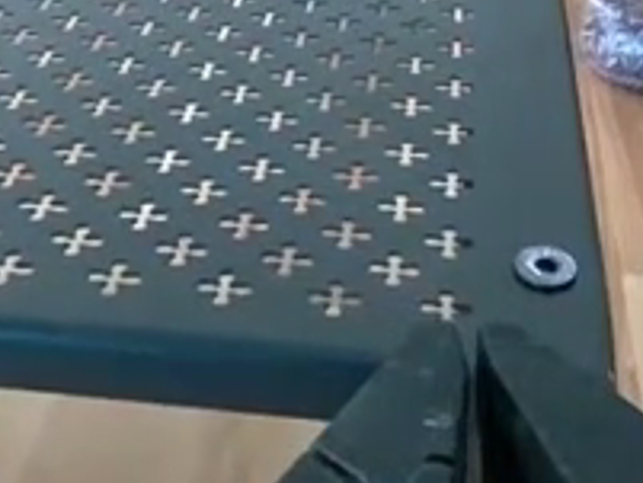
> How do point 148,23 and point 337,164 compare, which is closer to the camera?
Point 337,164
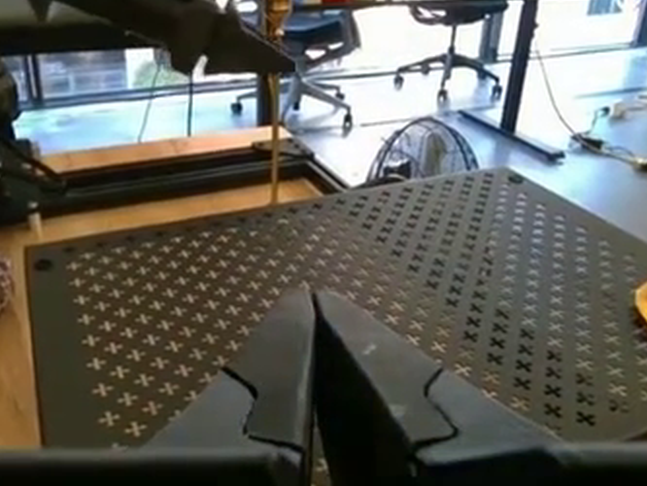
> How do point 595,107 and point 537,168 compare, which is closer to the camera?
Point 537,168
